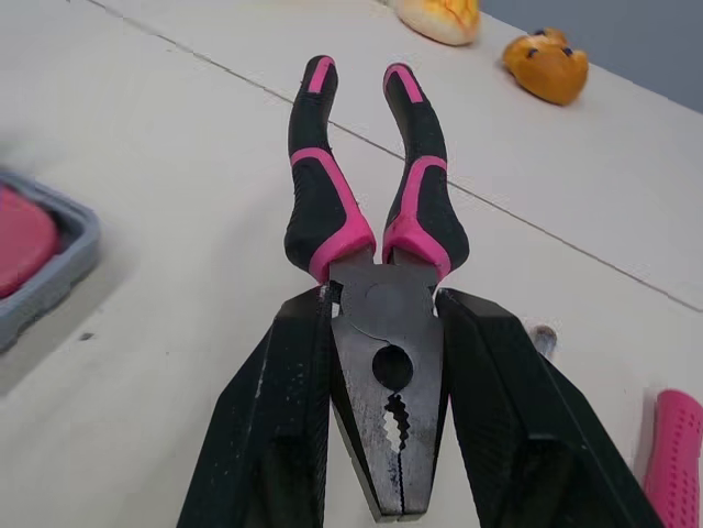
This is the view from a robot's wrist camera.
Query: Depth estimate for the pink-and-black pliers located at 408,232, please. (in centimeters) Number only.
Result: 10.6
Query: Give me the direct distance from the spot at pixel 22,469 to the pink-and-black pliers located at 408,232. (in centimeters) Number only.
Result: 14.7
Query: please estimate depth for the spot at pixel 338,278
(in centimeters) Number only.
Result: 9.7
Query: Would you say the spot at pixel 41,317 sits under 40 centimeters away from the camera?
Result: Yes.
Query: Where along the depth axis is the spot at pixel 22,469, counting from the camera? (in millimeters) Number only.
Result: 140
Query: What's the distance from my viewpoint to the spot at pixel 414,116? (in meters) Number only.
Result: 0.134
